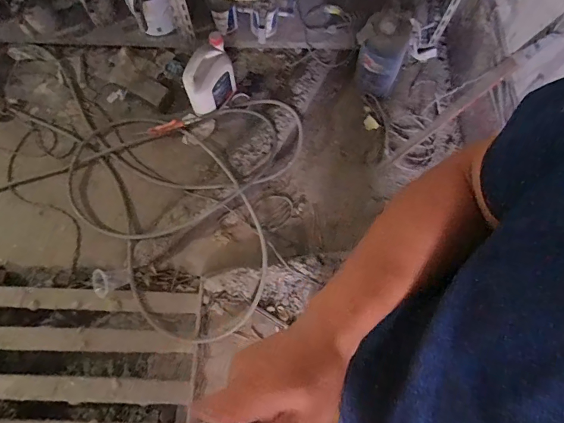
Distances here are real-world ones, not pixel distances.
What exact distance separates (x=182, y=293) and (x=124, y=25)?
1.136 meters

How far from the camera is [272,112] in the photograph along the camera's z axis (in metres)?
1.514

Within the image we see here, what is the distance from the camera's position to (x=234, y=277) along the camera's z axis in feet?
4.384

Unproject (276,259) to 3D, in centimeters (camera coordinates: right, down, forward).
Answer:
(-1.9, 16.2, 133.3)

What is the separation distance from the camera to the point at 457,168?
1.096 ft

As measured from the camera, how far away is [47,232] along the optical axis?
1.457 m

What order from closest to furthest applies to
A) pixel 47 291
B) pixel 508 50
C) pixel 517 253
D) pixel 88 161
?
pixel 517 253 < pixel 508 50 < pixel 47 291 < pixel 88 161

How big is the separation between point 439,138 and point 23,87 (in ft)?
5.954

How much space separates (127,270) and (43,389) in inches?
17.32

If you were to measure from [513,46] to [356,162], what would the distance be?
0.649 m

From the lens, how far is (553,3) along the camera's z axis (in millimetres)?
1084

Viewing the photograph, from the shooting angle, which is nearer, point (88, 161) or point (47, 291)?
point (47, 291)

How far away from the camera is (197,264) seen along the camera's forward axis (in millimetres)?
1387

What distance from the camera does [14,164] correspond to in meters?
1.552

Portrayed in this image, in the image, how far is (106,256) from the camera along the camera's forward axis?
4.551 feet

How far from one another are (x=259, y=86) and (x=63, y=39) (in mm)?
900

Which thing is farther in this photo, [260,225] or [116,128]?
[116,128]

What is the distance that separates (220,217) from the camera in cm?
144.0

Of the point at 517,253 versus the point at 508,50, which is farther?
the point at 508,50

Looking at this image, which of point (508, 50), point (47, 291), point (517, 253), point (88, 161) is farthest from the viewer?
point (88, 161)

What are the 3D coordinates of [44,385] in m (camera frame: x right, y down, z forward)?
(-0.766, 0.559, 1.265)

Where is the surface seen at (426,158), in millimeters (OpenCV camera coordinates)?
(589, -218, 1549)

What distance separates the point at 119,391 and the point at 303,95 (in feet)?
4.117
